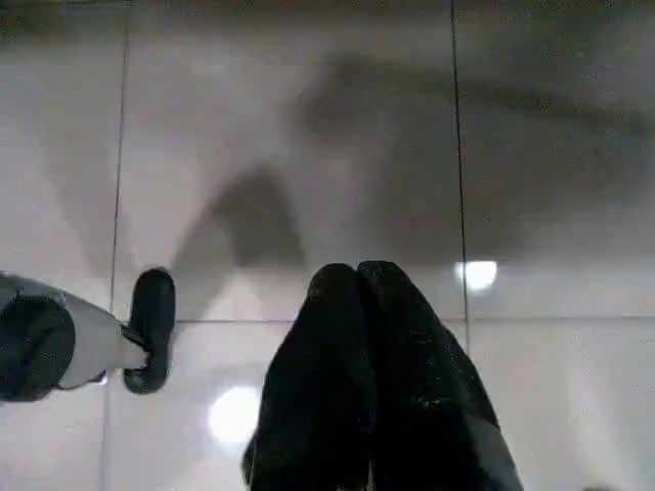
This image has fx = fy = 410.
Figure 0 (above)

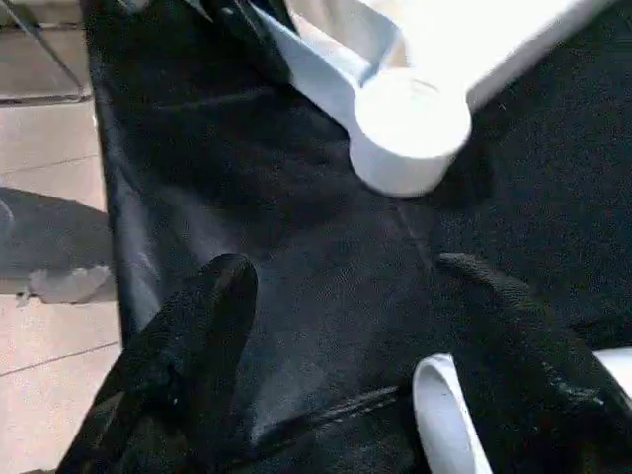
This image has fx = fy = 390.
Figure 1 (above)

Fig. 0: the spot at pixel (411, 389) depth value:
8.0 cm
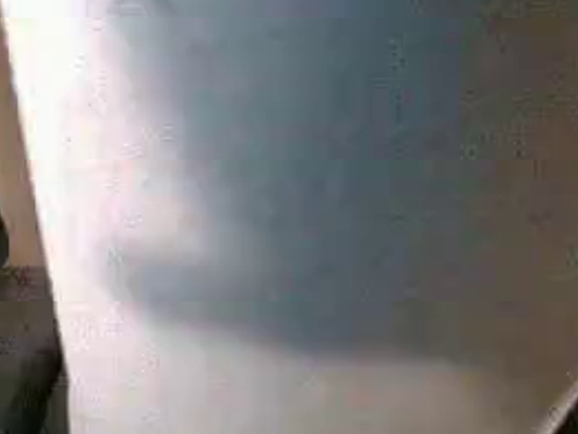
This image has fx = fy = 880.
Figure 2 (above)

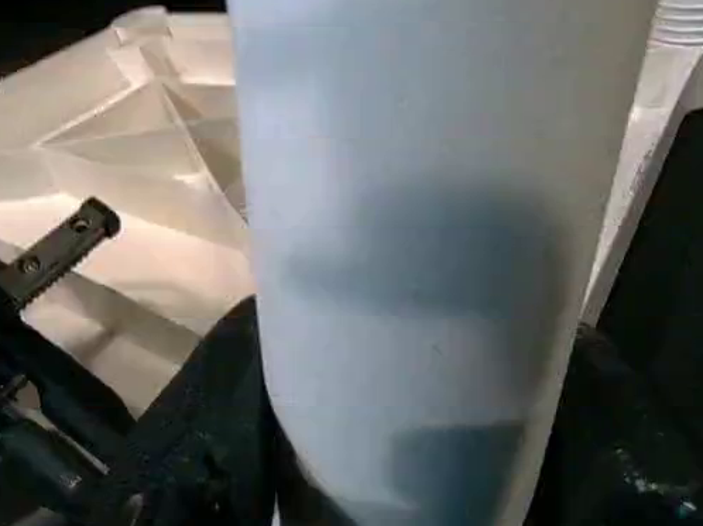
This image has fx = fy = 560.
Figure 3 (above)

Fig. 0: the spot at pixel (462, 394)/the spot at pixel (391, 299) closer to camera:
the spot at pixel (462, 394)
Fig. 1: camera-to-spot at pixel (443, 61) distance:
25.6 cm
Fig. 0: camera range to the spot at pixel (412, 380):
8.2 cm
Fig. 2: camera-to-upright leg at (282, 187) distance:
5.0 cm
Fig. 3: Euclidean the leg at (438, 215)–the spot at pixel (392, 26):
1.6 cm
